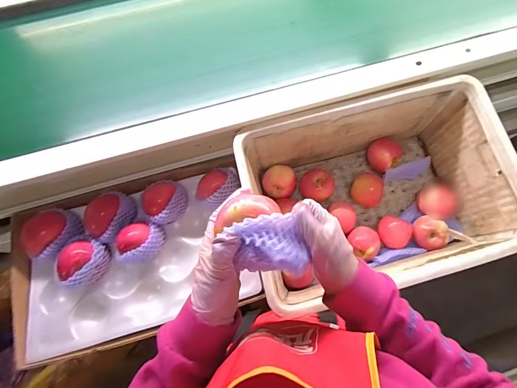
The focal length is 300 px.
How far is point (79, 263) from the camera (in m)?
0.585
